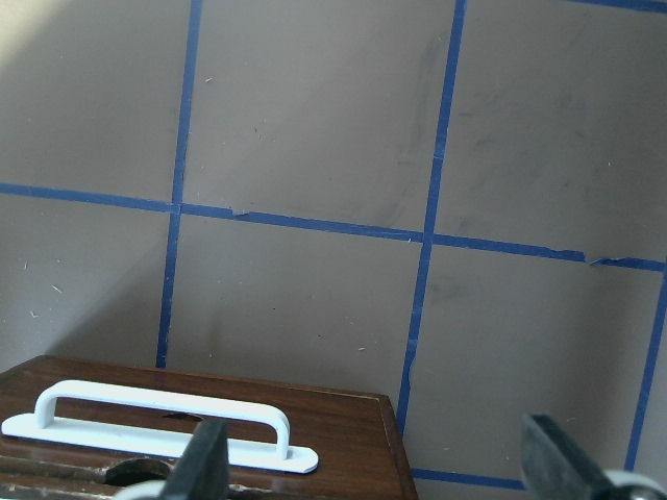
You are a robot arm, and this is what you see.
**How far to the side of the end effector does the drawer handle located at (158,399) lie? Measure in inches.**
Left by 5.0 in.

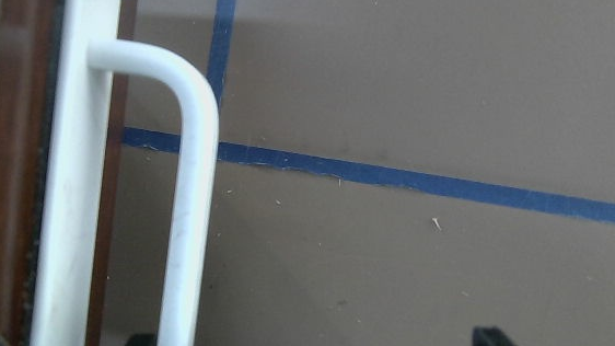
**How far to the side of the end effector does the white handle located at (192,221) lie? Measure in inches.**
Left by 1.2 in.

